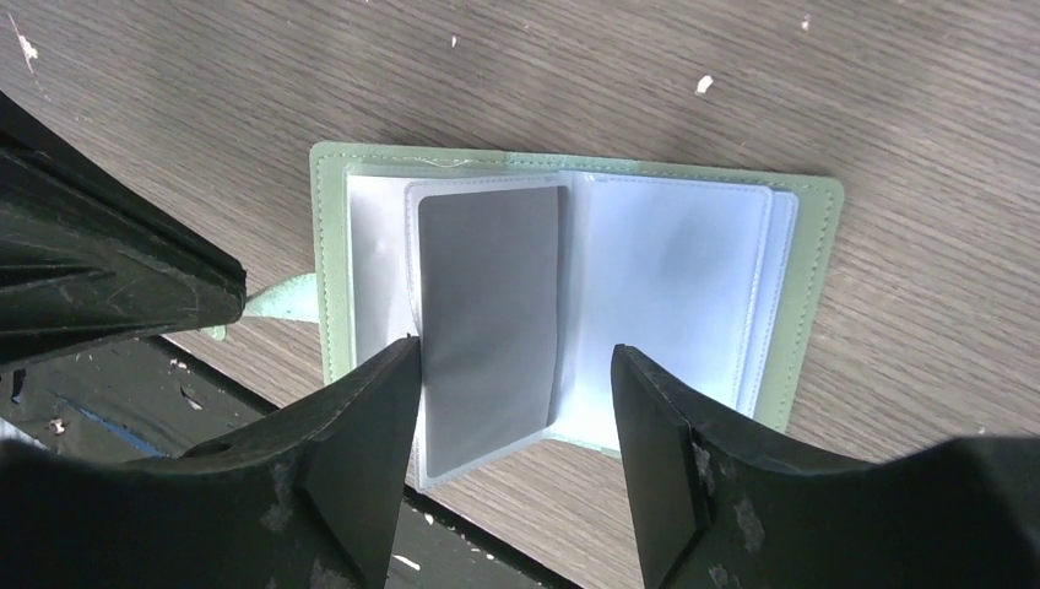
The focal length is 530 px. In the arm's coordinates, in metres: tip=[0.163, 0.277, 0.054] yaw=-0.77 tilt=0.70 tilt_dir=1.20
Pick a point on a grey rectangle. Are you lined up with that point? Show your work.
Grey rectangle: at (488, 319)
Going straight down, the gripper lands at: (534, 333)
Gap right in the image ≈ -0.010 m
Gap up in the image ≈ 0.007 m
Image right, in the arm's axes = (cos(yaw), sin(yaw)) = (cos(-0.77), sin(-0.77)) = (0.718, -0.696)
Image up, in the arm's axes = (-sin(yaw), cos(yaw)) = (0.696, 0.718)
Move = gap right × image right + gap up × image up = -0.010 × (0.718, -0.696) + 0.007 × (0.696, 0.718) = (-0.002, 0.012) m
Target = tip + move = (0.163, 0.277) + (-0.002, 0.012) = (0.161, 0.289) m
Length of the move = √((-0.002)² + 0.012²) = 0.012 m
Lined up (within 0.02 m)? 0.012 < 0.02, so yes
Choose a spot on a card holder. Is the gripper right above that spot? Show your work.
Card holder: at (816, 295)
Going straight down, the gripper lands at: (534, 333)
Gap right in the image ≈ 0.084 m
Gap up in the image ≈ 0.013 m
Image right, in the arm's axes = (cos(yaw), sin(yaw)) = (cos(-0.77), sin(-0.77)) = (0.718, -0.696)
Image up, in the arm's axes = (-sin(yaw), cos(yaw)) = (0.696, 0.718)
Move = gap right × image right + gap up × image up = 0.084 × (0.718, -0.696) + 0.013 × (0.696, 0.718) = (0.069, -0.049) m
Target = tip + move = (0.163, 0.277) + (0.069, -0.049) = (0.232, 0.228) m
Length of the move = √(0.069² + (-0.049)²) = 0.085 m
Lined up (within 0.02 m)? 0.085 ≥ 0.02, so no
